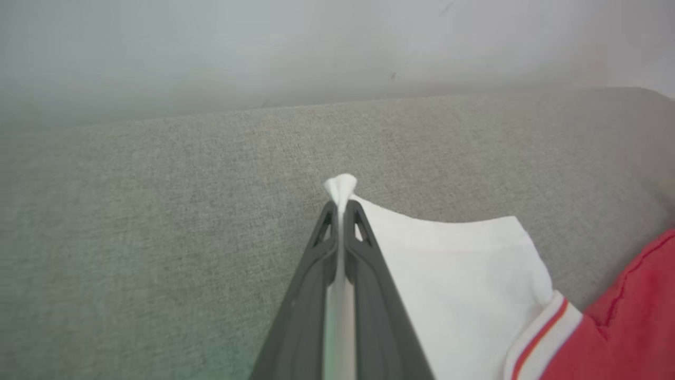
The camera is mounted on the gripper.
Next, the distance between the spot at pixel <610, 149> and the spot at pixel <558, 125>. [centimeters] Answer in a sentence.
The spot at pixel <610, 149> and the spot at pixel <558, 125> sit about 6.2 centimetres from each other.

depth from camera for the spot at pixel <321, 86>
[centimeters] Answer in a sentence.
The picture puts the spot at pixel <321, 86> at a depth of 29.6 centimetres.

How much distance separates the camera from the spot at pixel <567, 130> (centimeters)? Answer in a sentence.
Seen from the camera, the spot at pixel <567, 130> lies at a depth of 23.0 centimetres.

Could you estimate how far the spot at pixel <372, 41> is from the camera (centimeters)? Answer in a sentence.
The distance from the camera to the spot at pixel <372, 41> comes out to 26.5 centimetres.

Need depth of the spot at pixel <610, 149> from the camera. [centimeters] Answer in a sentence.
From the viewpoint of this photo, the spot at pixel <610, 149> is 23.4 centimetres away.

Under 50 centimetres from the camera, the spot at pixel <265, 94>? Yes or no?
yes

